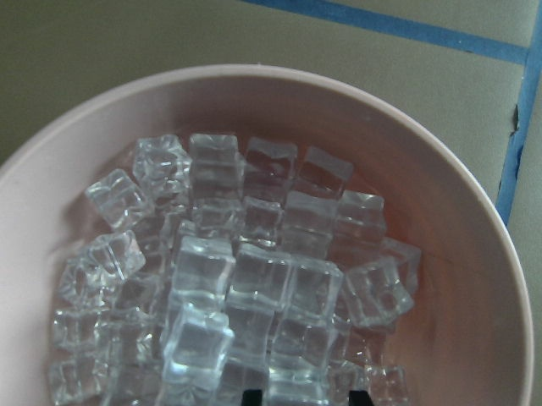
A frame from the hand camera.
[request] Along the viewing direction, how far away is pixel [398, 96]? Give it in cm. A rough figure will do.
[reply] 23
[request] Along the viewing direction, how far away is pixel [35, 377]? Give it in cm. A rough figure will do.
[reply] 16
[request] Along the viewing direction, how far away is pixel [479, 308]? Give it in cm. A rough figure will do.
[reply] 15
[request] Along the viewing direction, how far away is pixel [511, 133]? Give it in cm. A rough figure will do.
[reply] 23
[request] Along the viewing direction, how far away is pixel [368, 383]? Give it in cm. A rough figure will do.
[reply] 18
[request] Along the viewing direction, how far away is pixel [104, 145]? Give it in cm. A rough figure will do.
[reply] 15
